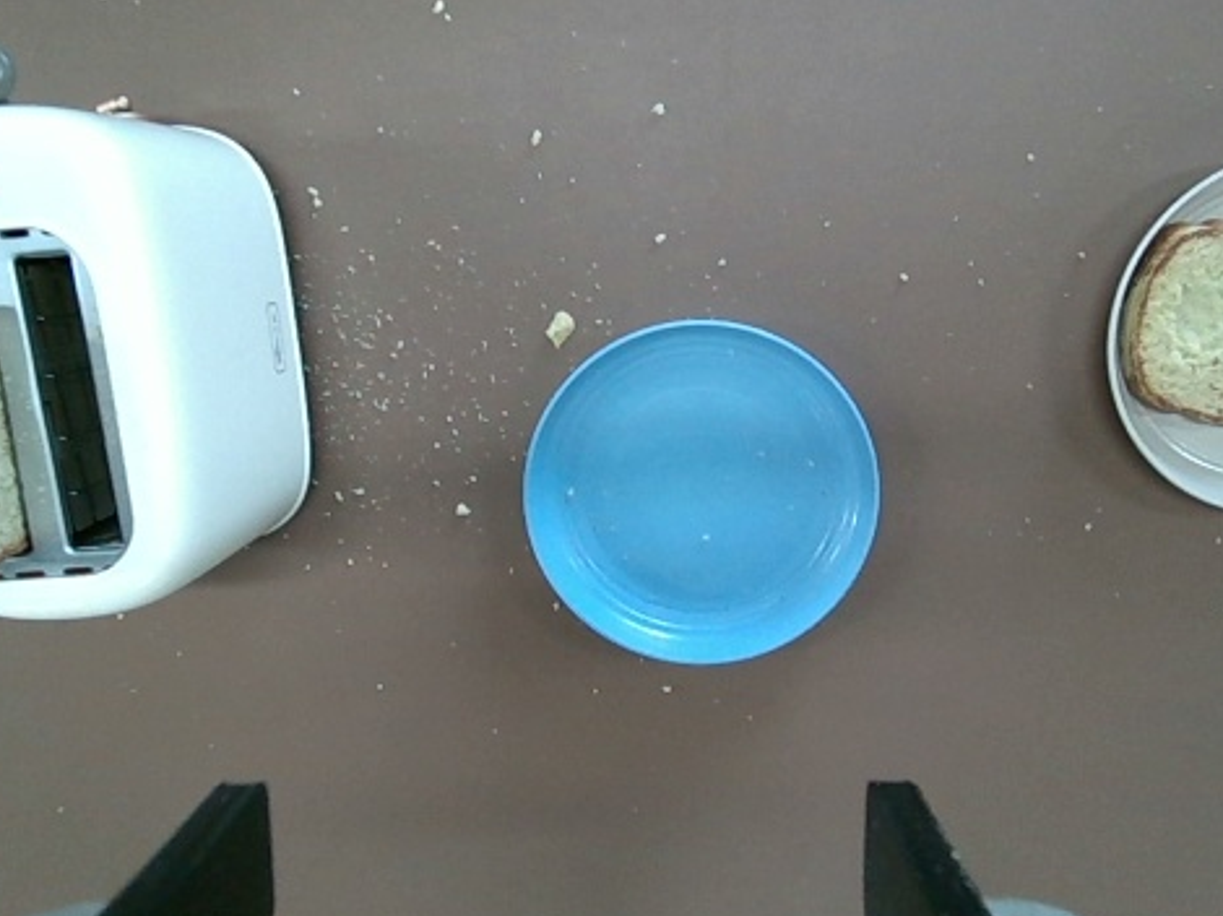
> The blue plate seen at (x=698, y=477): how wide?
roughly 199 mm
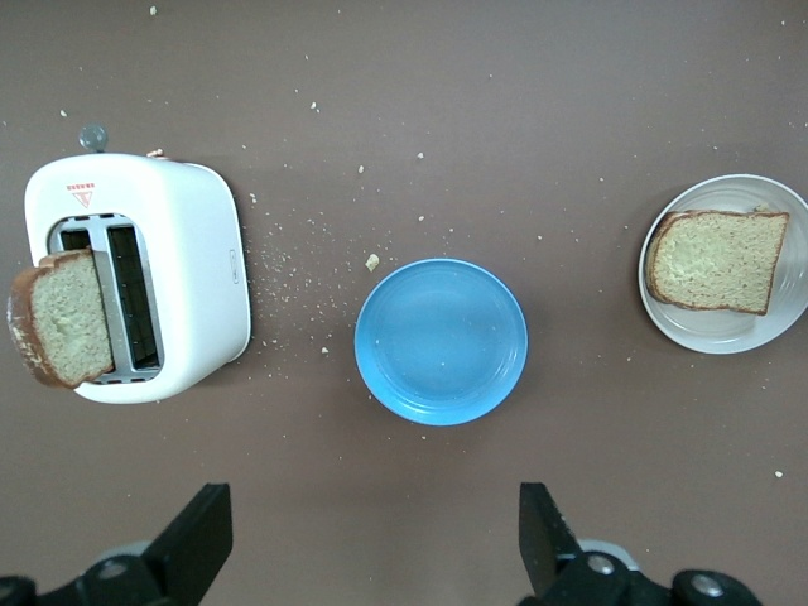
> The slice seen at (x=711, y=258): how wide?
roughly 139 mm
